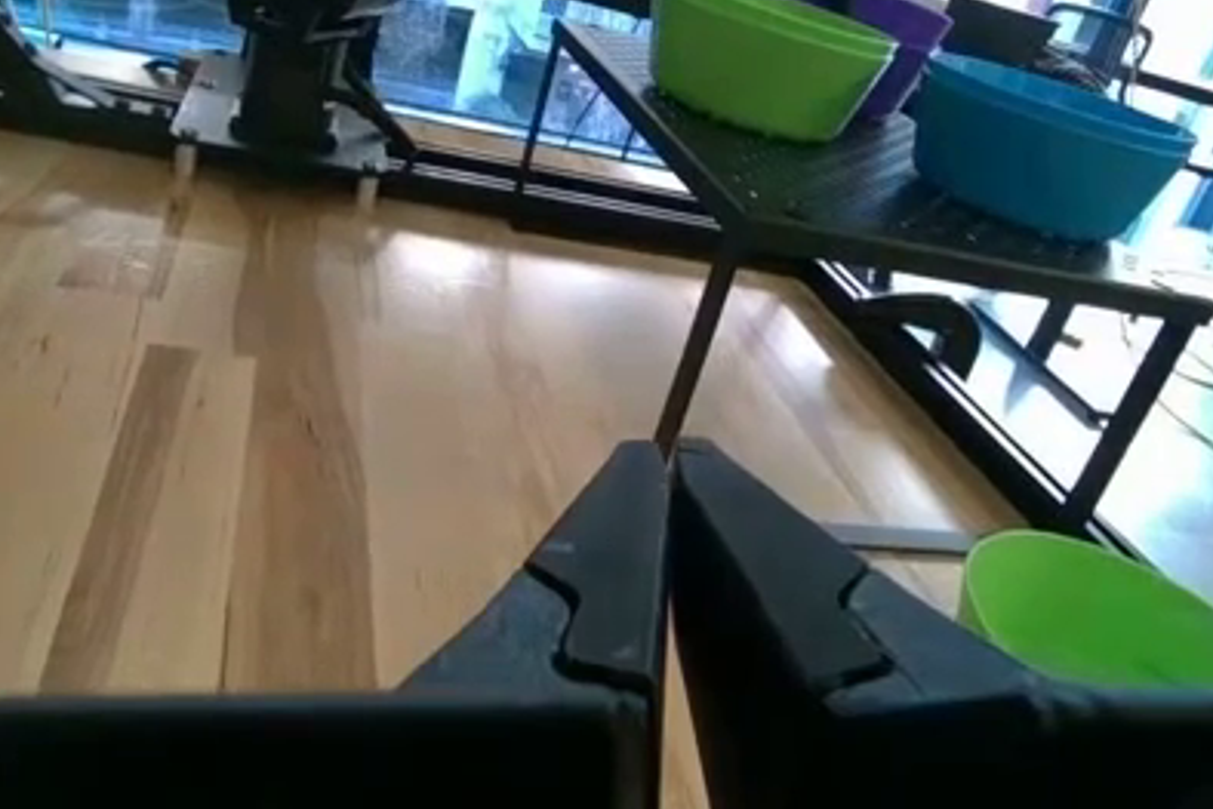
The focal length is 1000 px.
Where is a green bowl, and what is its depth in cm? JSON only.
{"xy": [761, 59], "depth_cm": 43.7}
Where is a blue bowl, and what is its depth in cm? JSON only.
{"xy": [1057, 158], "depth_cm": 40.9}
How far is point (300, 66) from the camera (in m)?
0.607
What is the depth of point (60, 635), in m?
0.276
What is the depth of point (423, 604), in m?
0.326
